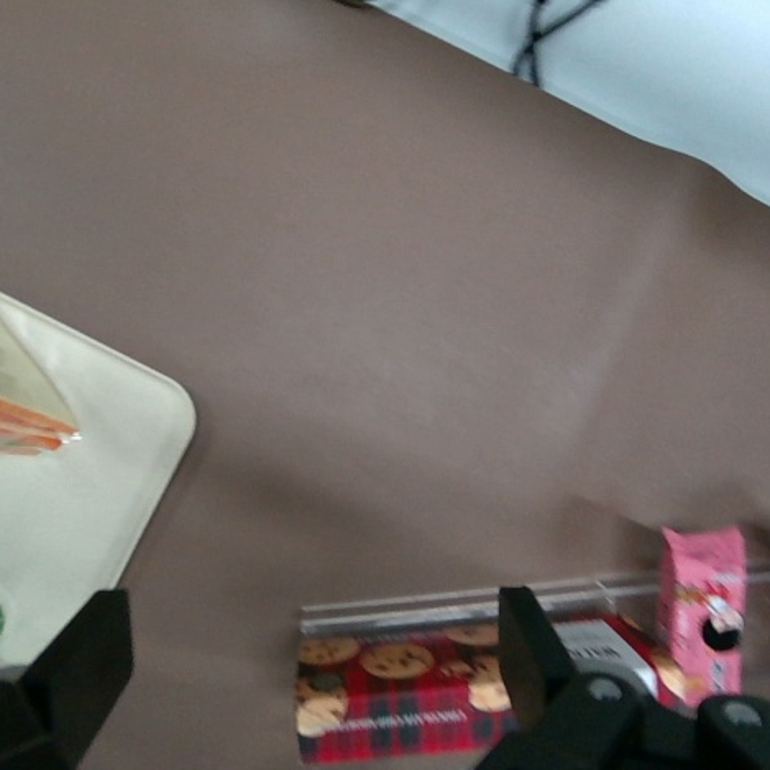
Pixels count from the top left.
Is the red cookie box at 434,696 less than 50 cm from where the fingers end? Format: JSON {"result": true}
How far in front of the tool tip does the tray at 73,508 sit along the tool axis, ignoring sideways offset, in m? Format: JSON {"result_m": 0.314}
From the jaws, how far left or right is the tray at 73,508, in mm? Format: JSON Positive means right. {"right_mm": -210}
